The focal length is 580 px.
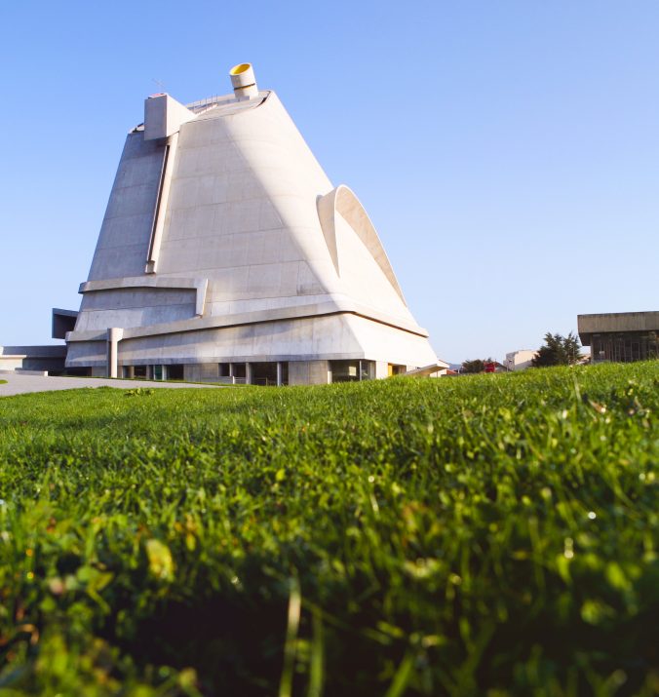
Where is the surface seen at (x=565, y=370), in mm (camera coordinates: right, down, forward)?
(3185, 302, 7863)

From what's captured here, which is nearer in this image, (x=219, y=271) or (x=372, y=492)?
(x=372, y=492)

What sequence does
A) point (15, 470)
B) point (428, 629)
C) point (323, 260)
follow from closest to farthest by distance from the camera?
point (428, 629)
point (15, 470)
point (323, 260)

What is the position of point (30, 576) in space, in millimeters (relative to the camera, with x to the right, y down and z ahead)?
(-1133, 865, 2213)

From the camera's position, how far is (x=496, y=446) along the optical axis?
3.27 metres

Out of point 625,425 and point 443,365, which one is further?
point 443,365

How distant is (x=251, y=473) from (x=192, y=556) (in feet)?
4.73

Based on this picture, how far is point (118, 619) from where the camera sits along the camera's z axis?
1.95 meters

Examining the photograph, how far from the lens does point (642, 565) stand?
4.71 feet

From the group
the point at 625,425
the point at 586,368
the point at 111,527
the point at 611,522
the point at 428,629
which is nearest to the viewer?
the point at 428,629

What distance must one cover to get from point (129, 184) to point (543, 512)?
142 feet

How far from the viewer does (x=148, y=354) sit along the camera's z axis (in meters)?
37.1

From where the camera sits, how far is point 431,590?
62.7 inches

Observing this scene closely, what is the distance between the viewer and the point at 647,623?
4.42 ft

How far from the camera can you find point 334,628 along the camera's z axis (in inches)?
64.1

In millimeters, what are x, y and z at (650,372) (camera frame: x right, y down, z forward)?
(3709, 281, 6738)

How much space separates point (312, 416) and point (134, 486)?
2.05 meters

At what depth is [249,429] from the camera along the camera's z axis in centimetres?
501

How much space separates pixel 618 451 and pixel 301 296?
107ft

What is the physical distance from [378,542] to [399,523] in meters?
0.11

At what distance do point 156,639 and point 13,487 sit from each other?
311 centimetres

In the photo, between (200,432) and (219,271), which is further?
(219,271)

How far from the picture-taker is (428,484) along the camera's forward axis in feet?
9.82
